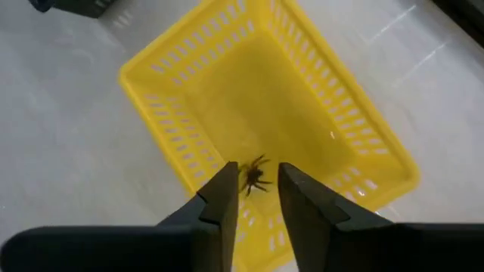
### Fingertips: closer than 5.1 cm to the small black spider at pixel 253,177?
Nope

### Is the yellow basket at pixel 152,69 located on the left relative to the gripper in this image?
Yep

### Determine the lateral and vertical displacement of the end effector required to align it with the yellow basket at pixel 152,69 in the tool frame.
Left by 7.0 cm, up by 3.9 cm

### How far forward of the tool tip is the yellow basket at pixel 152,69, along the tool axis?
Roughly 7.6 cm

